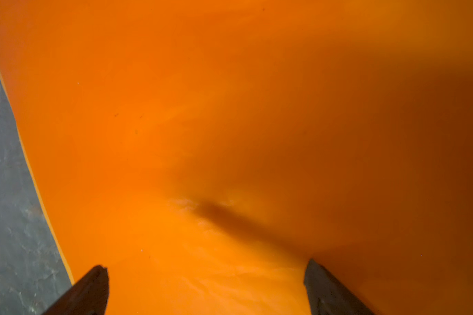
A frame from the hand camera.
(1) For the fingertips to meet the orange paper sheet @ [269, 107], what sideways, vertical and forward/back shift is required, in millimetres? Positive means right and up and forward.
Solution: (28, 57, 34)
